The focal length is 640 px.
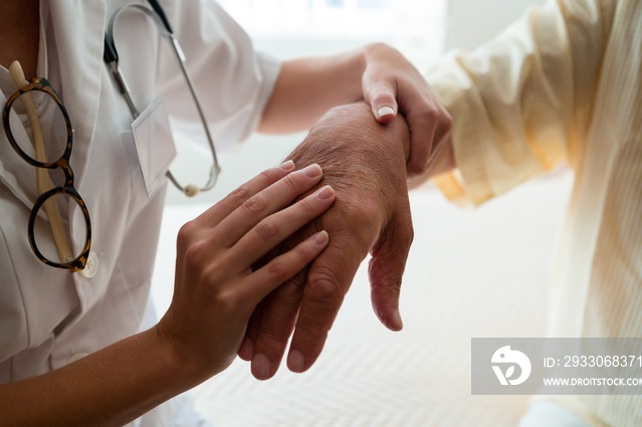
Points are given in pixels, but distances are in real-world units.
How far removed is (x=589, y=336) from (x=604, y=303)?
0.20ft

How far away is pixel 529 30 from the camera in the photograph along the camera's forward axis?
1087 mm

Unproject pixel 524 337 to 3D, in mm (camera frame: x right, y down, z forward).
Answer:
(403, 244, 1268)

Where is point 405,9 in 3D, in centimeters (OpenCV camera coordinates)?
(37, -89, 281)

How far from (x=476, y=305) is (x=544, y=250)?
0.32m

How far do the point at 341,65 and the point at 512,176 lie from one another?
0.35 metres

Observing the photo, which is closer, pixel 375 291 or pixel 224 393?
pixel 375 291

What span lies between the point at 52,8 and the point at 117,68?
0.34 feet

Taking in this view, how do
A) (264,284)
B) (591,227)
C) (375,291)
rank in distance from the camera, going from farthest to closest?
(591,227) > (375,291) > (264,284)

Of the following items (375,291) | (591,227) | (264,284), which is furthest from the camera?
(591,227)

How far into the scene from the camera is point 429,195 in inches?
75.8

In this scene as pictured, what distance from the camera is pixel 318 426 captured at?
41.5 inches

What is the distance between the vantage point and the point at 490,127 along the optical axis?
1.07 meters

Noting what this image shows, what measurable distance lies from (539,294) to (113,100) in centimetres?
100

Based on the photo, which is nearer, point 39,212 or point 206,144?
point 39,212

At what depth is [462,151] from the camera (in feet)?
3.53

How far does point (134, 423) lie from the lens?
2.83ft

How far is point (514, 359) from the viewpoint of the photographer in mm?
1196

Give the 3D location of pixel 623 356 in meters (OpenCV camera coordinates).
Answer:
(0.45, 0.21, 0.95)

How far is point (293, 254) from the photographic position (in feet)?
2.18

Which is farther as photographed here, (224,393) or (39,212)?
(224,393)

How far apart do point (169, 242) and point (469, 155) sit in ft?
2.55

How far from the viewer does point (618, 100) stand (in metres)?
0.99
